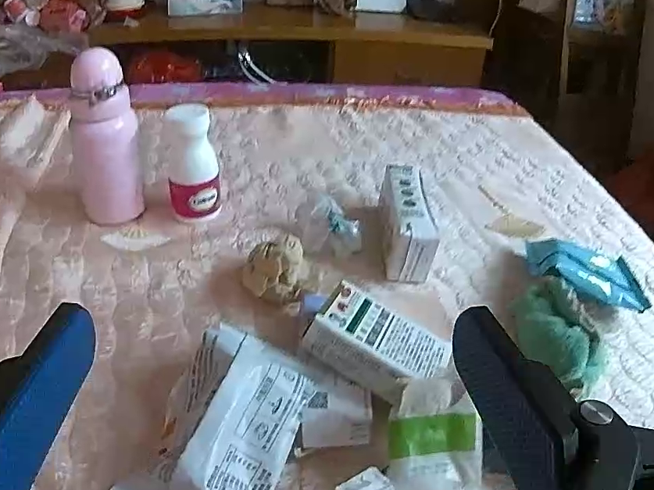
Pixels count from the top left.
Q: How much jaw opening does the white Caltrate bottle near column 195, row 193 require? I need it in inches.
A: 1.8 in
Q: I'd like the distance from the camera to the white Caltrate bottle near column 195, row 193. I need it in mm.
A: 447 mm
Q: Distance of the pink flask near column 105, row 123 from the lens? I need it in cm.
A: 41.2 cm
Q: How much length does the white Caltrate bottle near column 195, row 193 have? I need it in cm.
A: 11.2 cm
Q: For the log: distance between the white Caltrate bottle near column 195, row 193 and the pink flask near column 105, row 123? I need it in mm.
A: 107 mm
